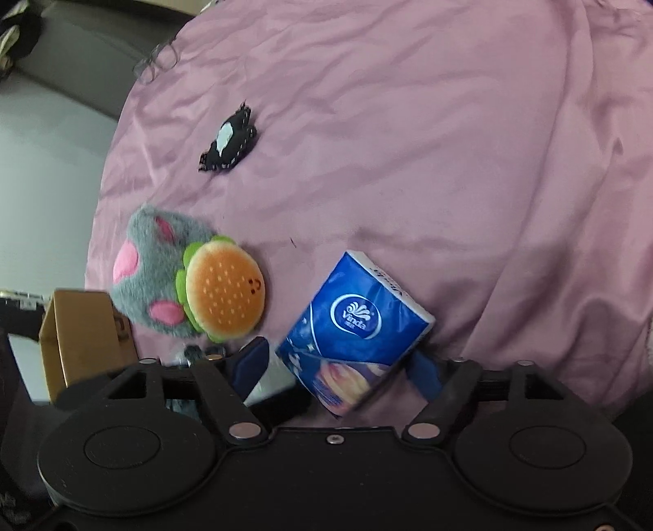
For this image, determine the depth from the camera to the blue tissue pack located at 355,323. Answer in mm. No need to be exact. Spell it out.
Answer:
One hundred eighteen millimetres
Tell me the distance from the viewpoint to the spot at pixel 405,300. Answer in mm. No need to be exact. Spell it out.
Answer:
One hundred thirteen millimetres
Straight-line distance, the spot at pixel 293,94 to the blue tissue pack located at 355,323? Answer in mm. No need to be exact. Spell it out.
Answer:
One hundred eighty-six millimetres
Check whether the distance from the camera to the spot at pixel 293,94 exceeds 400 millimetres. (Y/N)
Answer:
N
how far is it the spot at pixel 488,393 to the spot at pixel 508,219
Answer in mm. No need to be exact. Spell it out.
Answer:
Eighty millimetres
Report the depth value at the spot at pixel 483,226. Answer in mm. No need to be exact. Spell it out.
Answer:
One hundred twenty-seven millimetres
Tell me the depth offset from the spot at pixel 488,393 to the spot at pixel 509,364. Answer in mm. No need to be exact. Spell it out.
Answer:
Twenty millimetres
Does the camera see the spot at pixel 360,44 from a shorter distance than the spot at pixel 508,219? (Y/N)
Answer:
N
